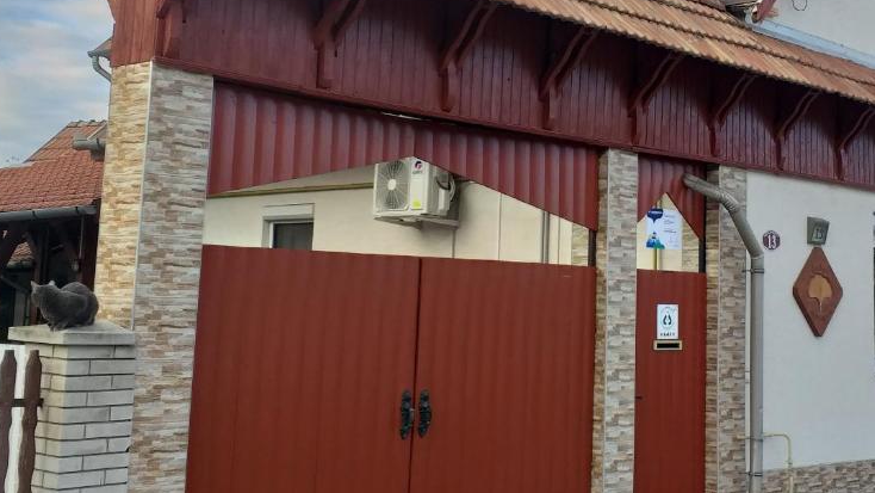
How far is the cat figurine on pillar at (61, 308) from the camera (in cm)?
621.5
